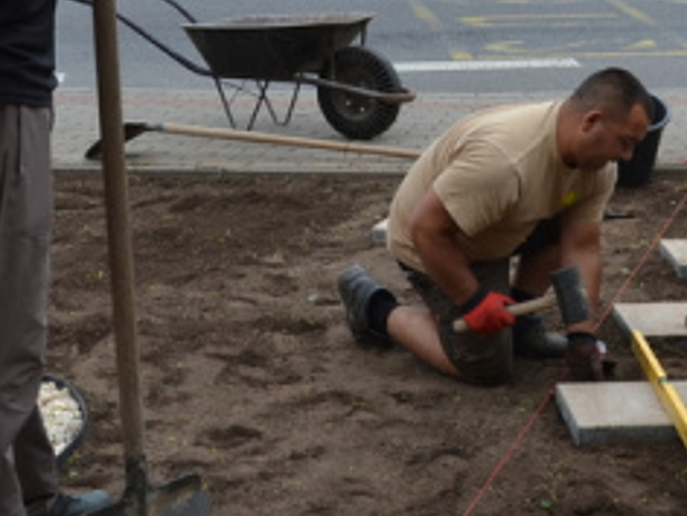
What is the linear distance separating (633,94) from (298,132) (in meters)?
4.21

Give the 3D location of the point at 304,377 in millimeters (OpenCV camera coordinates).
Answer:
(-113, 359, 5099)

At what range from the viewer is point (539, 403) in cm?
484

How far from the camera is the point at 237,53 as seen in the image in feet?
25.5

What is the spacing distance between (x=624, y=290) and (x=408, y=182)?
1189mm

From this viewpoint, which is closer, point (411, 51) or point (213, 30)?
point (213, 30)

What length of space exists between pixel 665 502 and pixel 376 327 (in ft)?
4.45

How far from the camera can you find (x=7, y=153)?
10.5 feet

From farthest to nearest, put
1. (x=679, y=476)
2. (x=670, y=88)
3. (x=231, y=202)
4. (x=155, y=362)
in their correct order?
(x=670, y=88), (x=231, y=202), (x=155, y=362), (x=679, y=476)

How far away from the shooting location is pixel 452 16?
12782mm

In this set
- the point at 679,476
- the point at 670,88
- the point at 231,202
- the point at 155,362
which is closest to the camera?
the point at 679,476

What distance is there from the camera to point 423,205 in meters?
4.81

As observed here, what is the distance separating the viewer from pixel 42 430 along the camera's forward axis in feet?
12.9

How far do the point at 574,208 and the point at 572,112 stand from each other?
607mm

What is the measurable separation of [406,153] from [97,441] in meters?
2.91

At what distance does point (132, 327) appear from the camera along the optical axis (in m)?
3.67

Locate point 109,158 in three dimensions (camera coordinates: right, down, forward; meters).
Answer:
(-0.48, -0.21, 3.48)

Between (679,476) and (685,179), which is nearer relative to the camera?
(679,476)

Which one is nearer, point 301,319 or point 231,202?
point 301,319

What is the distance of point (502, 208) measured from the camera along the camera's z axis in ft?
15.5

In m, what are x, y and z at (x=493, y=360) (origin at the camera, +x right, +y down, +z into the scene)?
(0.45, 0.31, 4.95)

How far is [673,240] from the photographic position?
634 cm

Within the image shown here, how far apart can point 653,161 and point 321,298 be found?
205 cm
